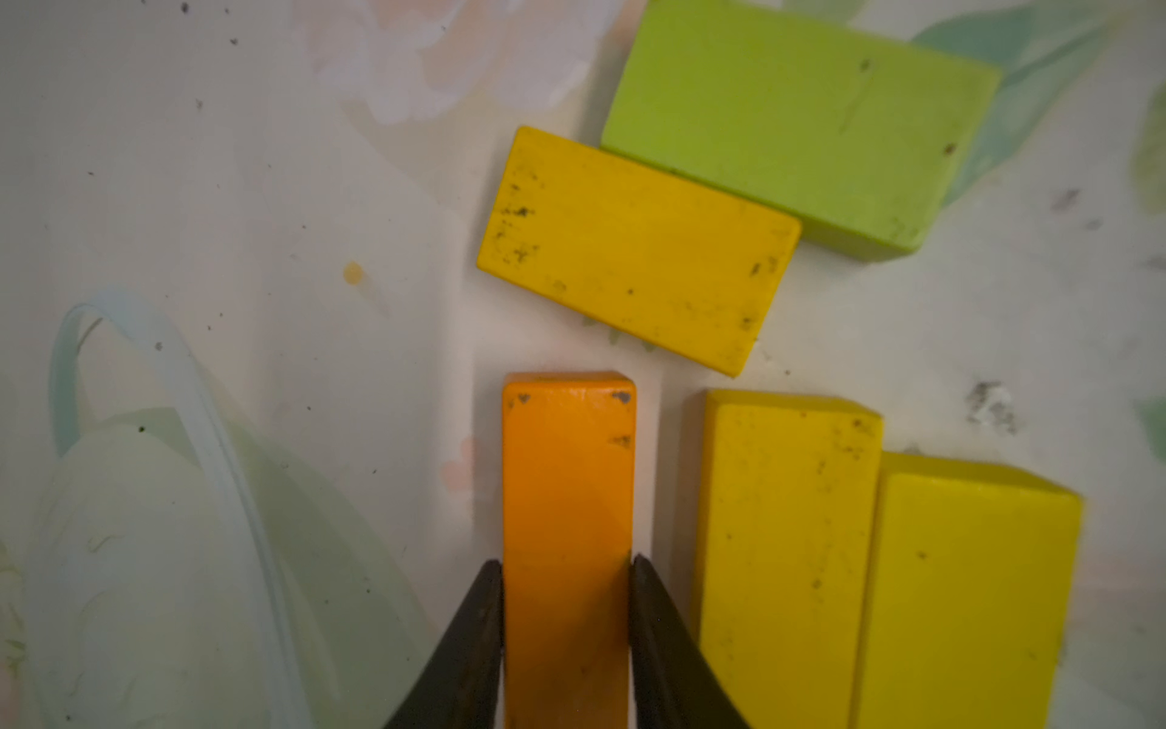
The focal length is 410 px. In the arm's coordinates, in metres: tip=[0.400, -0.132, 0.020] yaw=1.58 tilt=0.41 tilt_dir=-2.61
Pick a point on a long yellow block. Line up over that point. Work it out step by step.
Long yellow block: pixel (973, 525)
Going straight down, the gripper lands at: (570, 584)
Offset right in the image ≈ 0.078 m
Offset up in the image ≈ 0.022 m
Image right, in the arm's axes = (cos(yaw), sin(yaw)) = (cos(1.58), sin(1.58)) = (-0.009, 1.000)
Image up, in the arm's axes = (-sin(yaw), cos(yaw)) = (-1.000, -0.009)
Move = offset right × image right + offset up × image up = 0.078 × (-0.009, 1.000) + 0.022 × (-1.000, -0.009) = (-0.023, 0.078) m
Target = tip + move = (0.400, -0.132) + (-0.023, 0.078) = (0.377, -0.054) m
Length of the move = √((-0.023)² + 0.078²) = 0.081 m
Lined up to begin with (within 0.02 m)? 0.081 ≥ 0.02, so no
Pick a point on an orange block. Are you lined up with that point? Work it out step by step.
Orange block: pixel (568, 416)
Going straight down, the gripper lands at: (570, 584)
Offset right in the image ≈ 0.000 m
Offset up in the image ≈ 0.039 m
Image right, in the arm's axes = (cos(yaw), sin(yaw)) = (cos(1.58), sin(1.58)) = (-0.009, 1.000)
Image up, in the arm's axes = (-sin(yaw), cos(yaw)) = (-1.000, -0.009)
Move = offset right × image right + offset up × image up = 0.000 × (-0.009, 1.000) + 0.039 × (-1.000, -0.009) = (-0.039, 0.000) m
Target = tip + move = (0.400, -0.132) + (-0.039, 0.000) = (0.361, -0.132) m
Length of the move = √((-0.039)² + 0.000²) = 0.039 m
Lined up (within 0.02 m)? 0.039 ≥ 0.02, so no
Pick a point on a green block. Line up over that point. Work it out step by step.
Green block: pixel (823, 119)
Going straight down, the gripper lands at: (570, 584)
Offset right in the image ≈ 0.049 m
Offset up in the image ≈ 0.094 m
Image right, in the arm's axes = (cos(yaw), sin(yaw)) = (cos(1.58), sin(1.58)) = (-0.009, 1.000)
Image up, in the arm's axes = (-sin(yaw), cos(yaw)) = (-1.000, -0.009)
Move = offset right × image right + offset up × image up = 0.049 × (-0.009, 1.000) + 0.094 × (-1.000, -0.009) = (-0.094, 0.048) m
Target = tip + move = (0.400, -0.132) + (-0.094, 0.048) = (0.306, -0.084) m
Length of the move = √((-0.094)² + 0.048²) = 0.106 m
Lined up to begin with (within 0.02 m)? 0.106 ≥ 0.02, so no
